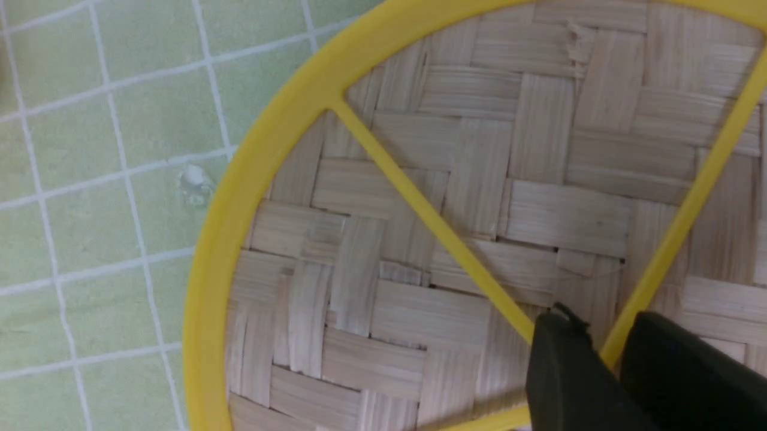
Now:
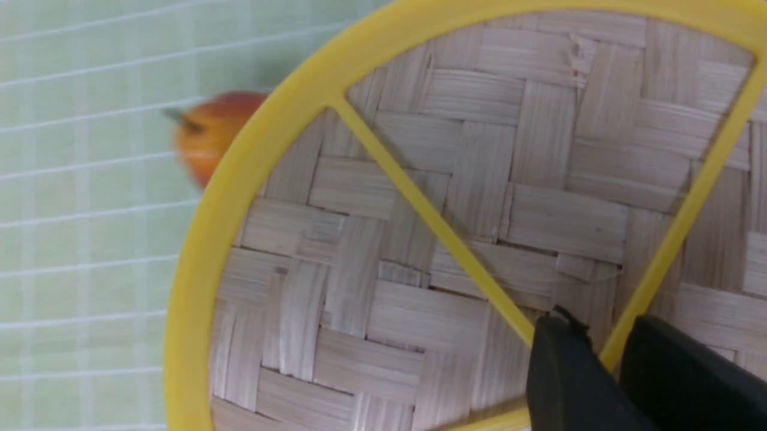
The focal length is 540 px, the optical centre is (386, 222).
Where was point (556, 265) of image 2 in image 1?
moved
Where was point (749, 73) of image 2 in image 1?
moved
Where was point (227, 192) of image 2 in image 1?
moved
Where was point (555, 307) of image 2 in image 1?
moved
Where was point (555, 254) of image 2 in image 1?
moved
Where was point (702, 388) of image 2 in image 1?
on the gripper
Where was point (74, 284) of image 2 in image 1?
out of view
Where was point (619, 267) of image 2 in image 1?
moved
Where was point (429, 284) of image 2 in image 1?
moved
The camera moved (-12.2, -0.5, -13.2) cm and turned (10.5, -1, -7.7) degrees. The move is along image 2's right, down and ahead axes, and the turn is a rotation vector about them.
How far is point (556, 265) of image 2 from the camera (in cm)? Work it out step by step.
In image 1: it moved, so can't triangulate
Depth: about 13.1 cm
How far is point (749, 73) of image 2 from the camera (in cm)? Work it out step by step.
In image 1: it moved, so can't triangulate
Depth: about 13.0 cm
